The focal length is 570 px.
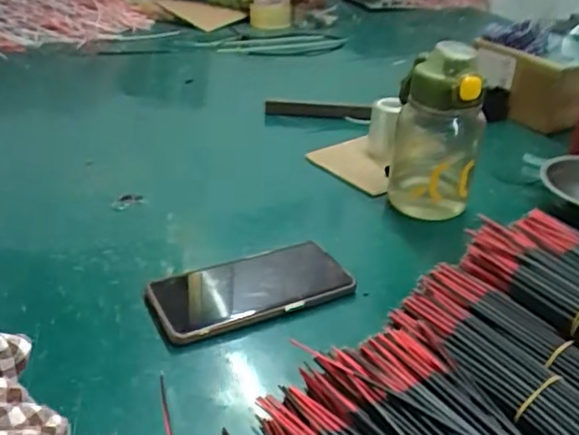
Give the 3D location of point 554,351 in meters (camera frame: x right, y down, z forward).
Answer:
(0.182, 0.092, 0.390)

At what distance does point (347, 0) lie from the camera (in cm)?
146.2

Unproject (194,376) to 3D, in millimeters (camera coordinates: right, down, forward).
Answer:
(-66, 111, 397)

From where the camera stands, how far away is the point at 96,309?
17.40 inches

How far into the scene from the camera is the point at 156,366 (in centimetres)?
39.8

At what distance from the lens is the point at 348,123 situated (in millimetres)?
832

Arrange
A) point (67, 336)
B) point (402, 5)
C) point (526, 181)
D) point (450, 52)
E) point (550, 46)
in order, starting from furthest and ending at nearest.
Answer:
point (402, 5) → point (550, 46) → point (526, 181) → point (450, 52) → point (67, 336)

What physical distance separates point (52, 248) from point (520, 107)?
1010 mm

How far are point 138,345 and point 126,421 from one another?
7.5 cm

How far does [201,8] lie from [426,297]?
1088mm

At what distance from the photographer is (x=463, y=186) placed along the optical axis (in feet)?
1.92

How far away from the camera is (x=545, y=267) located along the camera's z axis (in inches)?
17.25

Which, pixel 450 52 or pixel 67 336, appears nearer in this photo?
pixel 67 336

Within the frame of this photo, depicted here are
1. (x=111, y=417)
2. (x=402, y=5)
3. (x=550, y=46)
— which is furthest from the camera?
(x=402, y=5)

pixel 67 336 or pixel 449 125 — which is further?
pixel 449 125

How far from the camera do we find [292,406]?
1.160 feet

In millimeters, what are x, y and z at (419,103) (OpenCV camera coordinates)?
(130, -114, 567)

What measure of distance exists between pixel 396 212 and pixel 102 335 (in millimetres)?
354

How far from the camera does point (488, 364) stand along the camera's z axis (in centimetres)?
39.4

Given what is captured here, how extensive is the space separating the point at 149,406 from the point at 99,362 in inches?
2.33

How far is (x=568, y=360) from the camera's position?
38.5cm

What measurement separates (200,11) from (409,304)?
1.09 meters

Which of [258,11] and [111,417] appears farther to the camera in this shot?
[258,11]
